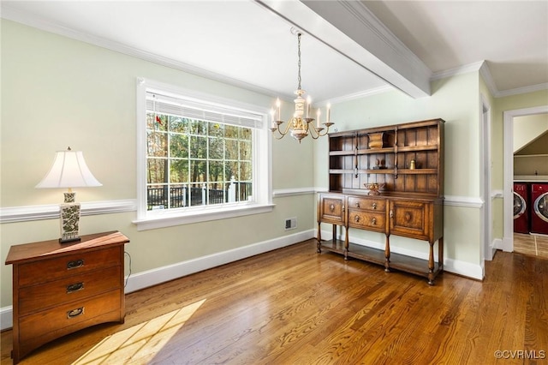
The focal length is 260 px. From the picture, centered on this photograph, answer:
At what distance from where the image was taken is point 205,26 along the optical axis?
2.14 meters

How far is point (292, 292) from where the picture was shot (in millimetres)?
2596

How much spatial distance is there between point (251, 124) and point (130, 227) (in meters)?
2.04

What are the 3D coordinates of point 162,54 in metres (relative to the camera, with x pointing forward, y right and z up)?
(2.66, -1.15, 1.32)

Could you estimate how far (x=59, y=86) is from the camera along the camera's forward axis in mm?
2197

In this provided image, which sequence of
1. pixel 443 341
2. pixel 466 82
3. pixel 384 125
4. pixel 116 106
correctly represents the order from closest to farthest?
pixel 443 341 → pixel 116 106 → pixel 466 82 → pixel 384 125

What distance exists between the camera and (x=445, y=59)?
110 inches

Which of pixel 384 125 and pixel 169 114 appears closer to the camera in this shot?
pixel 169 114

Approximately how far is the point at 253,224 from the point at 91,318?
2.12 meters

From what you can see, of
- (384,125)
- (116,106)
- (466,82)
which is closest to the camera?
(116,106)

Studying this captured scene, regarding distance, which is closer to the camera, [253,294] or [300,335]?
[300,335]

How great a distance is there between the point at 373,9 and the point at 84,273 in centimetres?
296

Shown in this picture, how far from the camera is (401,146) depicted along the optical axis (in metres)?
3.32

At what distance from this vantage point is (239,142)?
12.3ft

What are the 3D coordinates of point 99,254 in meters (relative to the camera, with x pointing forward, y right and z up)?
(1.97, -1.33, -0.55)

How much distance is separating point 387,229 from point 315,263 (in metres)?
1.01

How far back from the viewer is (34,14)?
6.64ft

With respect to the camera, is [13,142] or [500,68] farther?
[500,68]

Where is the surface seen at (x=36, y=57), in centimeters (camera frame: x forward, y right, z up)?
(210, -193, 101)

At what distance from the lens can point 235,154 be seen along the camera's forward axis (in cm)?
371

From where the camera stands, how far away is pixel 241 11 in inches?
76.6

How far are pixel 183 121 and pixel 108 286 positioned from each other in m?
1.94

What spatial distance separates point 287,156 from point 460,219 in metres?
2.44
